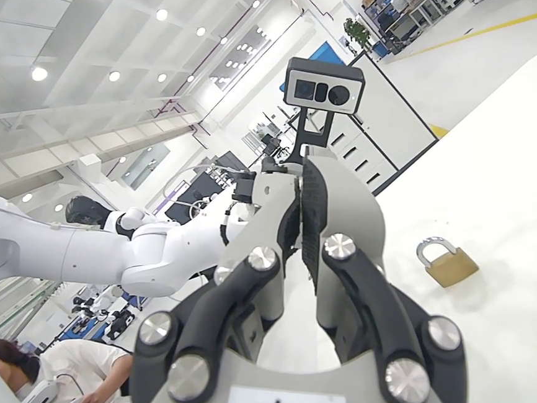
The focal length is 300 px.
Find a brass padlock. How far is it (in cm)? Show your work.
Pixel: (450, 267)
Endpoints: (430, 275), (456, 248)
Span in pixels = sqrt((456 - 430)^2 + (275 - 248)^2) = 37 px
Actual span: about 4.1 cm
Distance from the camera = focal length * actual span / span in pixels = 300 * 4.1 / 37 = 33.2 cm
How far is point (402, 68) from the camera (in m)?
5.233
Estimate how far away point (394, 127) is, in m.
2.585
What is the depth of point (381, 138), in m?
2.607
